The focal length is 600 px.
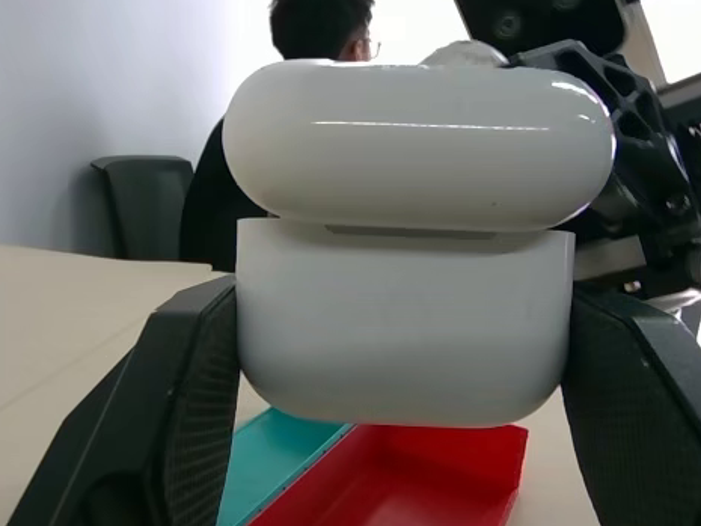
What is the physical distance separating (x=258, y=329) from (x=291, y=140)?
2.9 cm

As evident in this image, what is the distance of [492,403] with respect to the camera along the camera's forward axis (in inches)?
3.39

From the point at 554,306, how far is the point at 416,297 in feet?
0.065

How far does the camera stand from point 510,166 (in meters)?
0.076

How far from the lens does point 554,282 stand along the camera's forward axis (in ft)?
0.280

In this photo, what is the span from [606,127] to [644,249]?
0.064m

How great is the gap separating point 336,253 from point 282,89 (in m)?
0.024

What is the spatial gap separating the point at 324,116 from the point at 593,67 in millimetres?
88

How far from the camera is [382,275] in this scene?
0.085 metres

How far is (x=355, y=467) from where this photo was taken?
1.142 feet

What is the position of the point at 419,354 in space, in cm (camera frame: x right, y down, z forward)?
(1.0, 1.3, 8.5)

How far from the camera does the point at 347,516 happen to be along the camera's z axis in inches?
12.61

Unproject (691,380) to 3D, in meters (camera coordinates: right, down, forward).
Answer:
(0.037, 0.013, 0.064)

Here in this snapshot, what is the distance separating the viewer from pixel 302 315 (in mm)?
86

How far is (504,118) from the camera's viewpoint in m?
0.076

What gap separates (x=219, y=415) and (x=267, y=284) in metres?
0.020

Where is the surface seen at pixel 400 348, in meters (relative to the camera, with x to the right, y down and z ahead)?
(0.007, 0.012, 0.085)

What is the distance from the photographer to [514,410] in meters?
0.088
